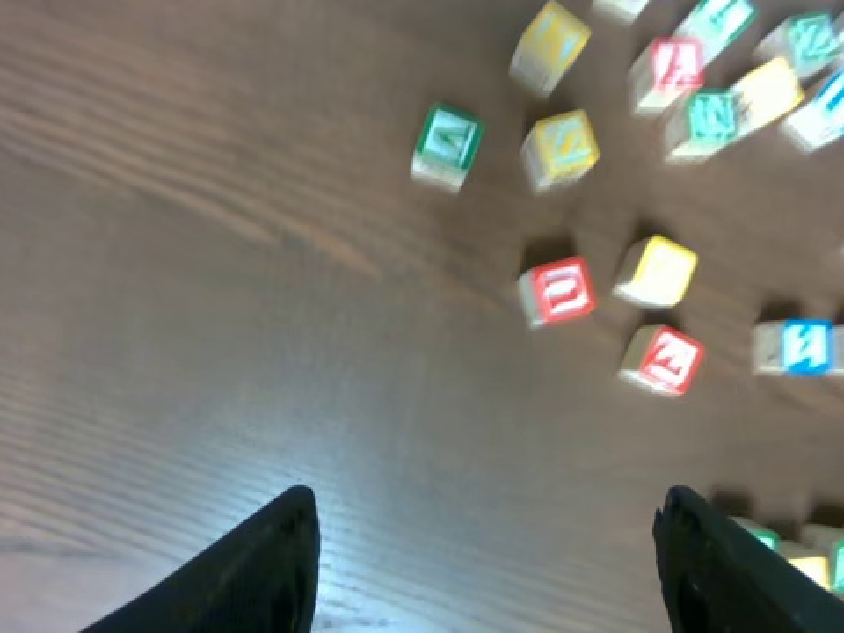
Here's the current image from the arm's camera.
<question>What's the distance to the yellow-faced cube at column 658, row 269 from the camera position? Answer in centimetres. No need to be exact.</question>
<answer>32</answer>
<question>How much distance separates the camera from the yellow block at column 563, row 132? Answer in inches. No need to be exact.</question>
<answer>12</answer>
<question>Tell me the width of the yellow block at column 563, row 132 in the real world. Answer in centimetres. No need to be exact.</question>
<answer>3</answer>
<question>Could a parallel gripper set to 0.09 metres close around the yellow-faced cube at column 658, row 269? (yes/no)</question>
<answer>Yes</answer>
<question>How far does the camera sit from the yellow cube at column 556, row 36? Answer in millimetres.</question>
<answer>317</answer>
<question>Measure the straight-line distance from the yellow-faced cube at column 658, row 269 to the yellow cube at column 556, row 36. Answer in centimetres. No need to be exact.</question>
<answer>14</answer>
